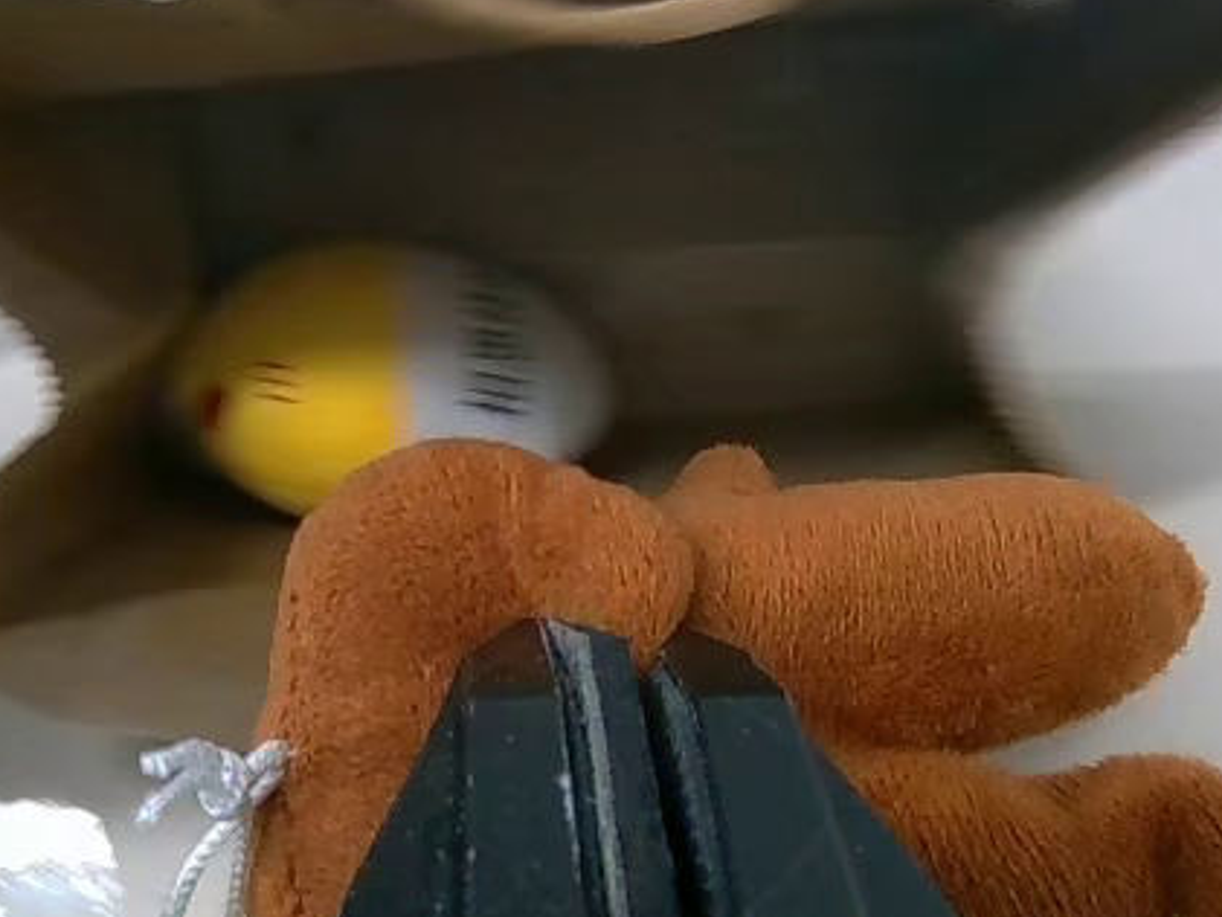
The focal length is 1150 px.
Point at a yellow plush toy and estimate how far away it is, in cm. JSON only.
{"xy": [355, 352], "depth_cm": 21.9}
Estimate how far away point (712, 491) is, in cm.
12.7
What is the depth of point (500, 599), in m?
0.105
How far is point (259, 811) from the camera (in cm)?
10.5
